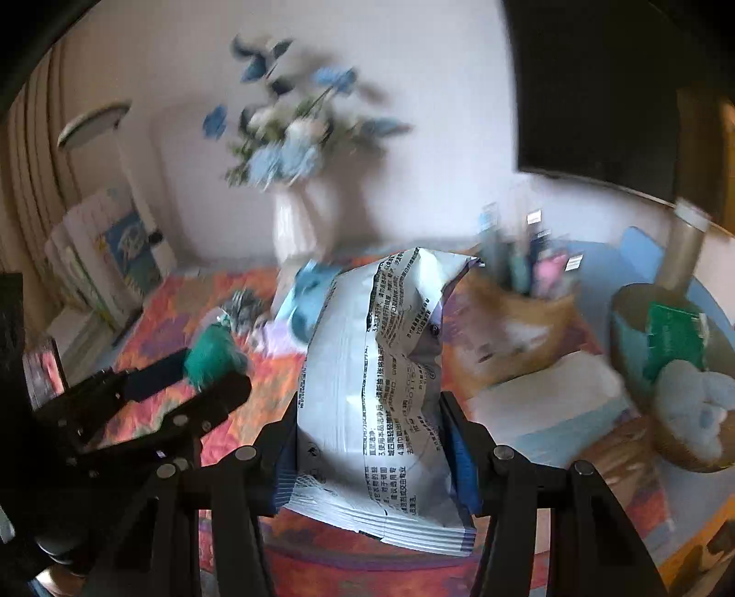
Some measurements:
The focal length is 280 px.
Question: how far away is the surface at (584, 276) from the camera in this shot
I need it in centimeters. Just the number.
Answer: 38.6

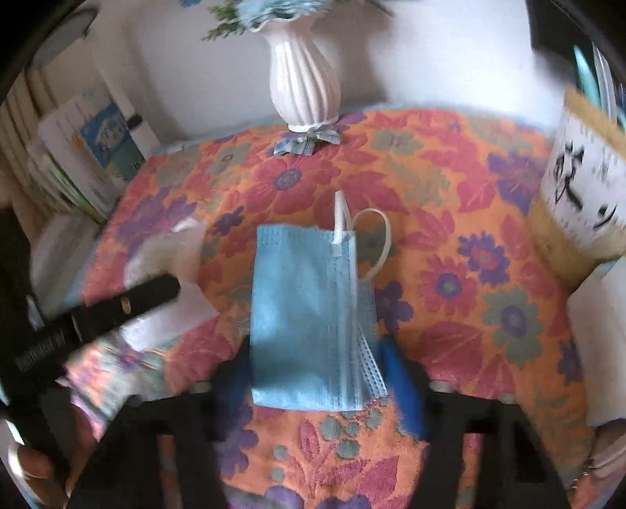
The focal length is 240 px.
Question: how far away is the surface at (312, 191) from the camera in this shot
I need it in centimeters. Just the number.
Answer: 20.5

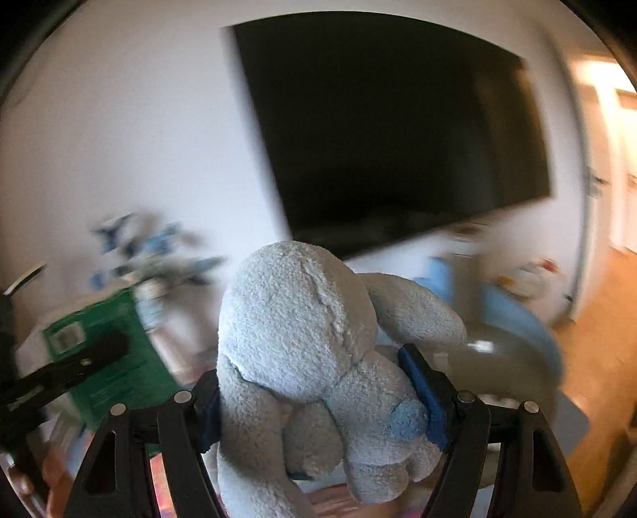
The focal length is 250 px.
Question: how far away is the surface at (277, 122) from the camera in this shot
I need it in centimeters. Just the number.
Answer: 36.2

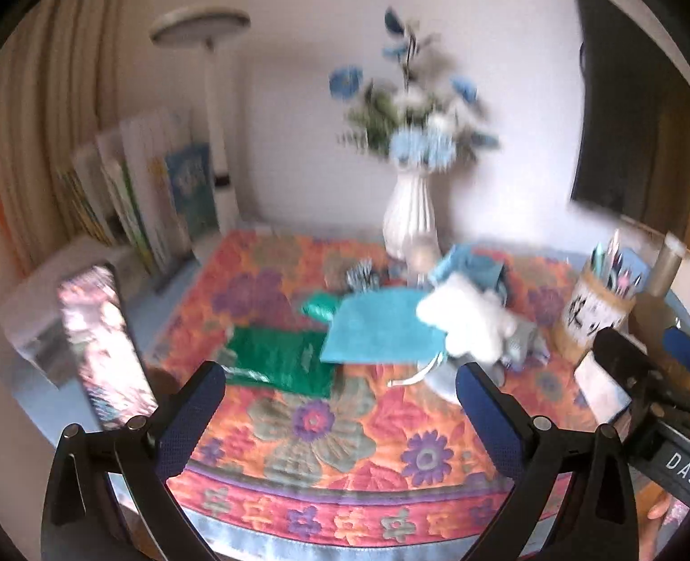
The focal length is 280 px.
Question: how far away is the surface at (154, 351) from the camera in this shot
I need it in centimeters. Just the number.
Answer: 28.5

